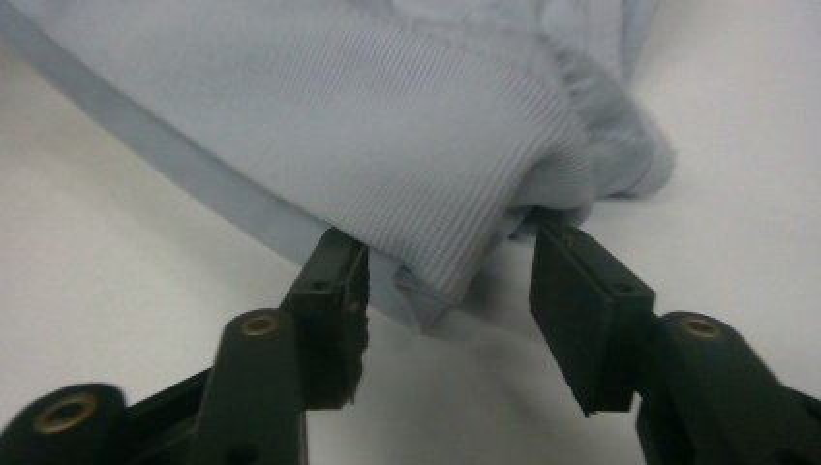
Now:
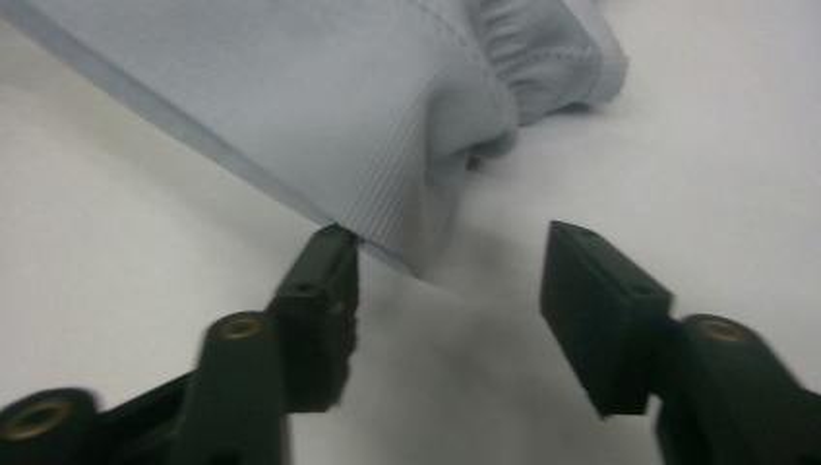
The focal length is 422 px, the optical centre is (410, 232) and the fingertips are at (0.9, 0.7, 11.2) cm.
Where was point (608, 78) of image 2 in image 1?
[659, 167]
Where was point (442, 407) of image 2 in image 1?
out of view
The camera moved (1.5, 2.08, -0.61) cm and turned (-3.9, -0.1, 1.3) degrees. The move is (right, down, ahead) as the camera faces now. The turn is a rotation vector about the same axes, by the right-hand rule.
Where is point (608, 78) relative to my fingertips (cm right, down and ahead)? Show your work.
In image 1: (659, 167)
Lens distortion: small
With the camera's turn undone = (659, 167) rotated by (3.9, 0.1, -1.3) degrees = (661, 131)
Parallax in x = 661 − 608 = 53 px
Pixels from centre = 661 − 410 = 251 px
Depth = (focal length × move right − pixels from centre × move ahead) ÷ parallax = (422 × 1.5 − 251 × (-0.61)) ÷ 53 = (633 − (-153.11)) ÷ 53 = 786.11 ÷ 53 = 14.8 cm
Right of the camera = (x − centre x) × depth ÷ focal length = (608 − 410) × 14.8 ÷ 422 = 6.9 cm
Down from the camera = (y − centre y) × depth ÷ focal length = (78 − 232) × 14.8 ÷ 422 = -5.4 cm
Offset = (right, down, depth) − fingertips = (6.9, -5.4, 14.8) − (0.9, 0.7, 11.2) = (6.0, -6.1, 3.6) cm
If I closed now, would that point be between the fingertips? no
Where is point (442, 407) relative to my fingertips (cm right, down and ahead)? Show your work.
In image 1: out of view, so can't triangulate
Depth ≈ 12.8 cm
Right of the camera = (x − centre x) × depth ÷ focal length = (442 − 410) × 12.8 ÷ 422 = 1.0 cm
Down from the camera = (y − centre y) × depth ÷ focal length = (407 − 232) × 12.8 ÷ 422 = 5.3 cm
Offset = (right, down, depth) − fingertips = (1.0, 5.3, 12.8) − (0.9, 0.7, 11.2) = (0.1, 4.6, 1.6) cm
If I closed now, would that point be between the fingertips? no
